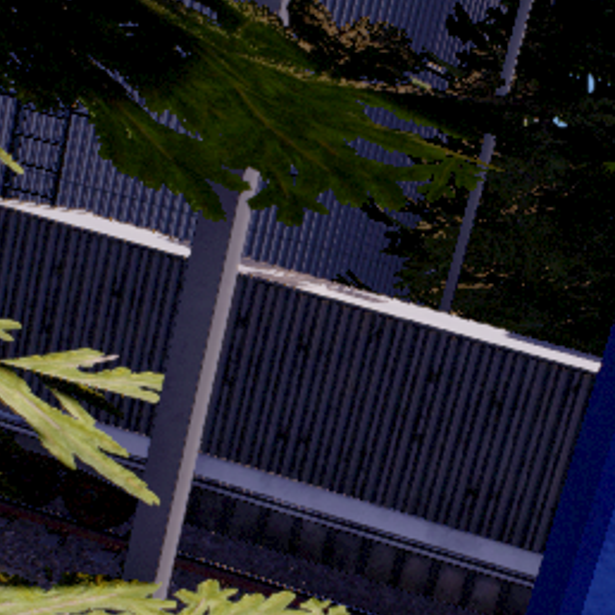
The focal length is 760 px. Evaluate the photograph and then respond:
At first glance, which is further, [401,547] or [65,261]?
[65,261]

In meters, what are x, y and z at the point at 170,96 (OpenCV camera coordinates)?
(-0.38, -0.63, 2.56)

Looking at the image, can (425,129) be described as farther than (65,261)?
Yes

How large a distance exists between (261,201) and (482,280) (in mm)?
11483

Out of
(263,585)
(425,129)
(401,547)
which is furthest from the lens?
(425,129)

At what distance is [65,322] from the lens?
425 inches

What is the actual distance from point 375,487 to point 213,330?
6227mm

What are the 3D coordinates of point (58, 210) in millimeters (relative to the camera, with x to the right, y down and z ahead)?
(-3451, -1329, 12441)

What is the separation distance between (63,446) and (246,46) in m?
1.72

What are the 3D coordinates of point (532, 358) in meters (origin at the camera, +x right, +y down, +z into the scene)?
(2.74, 0.62, 8.85)

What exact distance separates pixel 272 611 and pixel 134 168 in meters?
2.00

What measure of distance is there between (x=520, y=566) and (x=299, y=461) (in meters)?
3.10

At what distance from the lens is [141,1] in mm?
2091

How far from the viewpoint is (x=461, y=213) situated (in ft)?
47.5

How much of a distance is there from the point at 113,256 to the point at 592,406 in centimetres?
874

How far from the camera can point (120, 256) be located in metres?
10.5

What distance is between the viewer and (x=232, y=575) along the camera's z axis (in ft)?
34.0

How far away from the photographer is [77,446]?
3.10 m

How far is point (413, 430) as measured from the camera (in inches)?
369

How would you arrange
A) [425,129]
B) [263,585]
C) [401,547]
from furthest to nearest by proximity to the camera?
[425,129]
[263,585]
[401,547]

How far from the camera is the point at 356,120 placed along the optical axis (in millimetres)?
2236

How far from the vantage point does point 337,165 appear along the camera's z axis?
8.78 ft
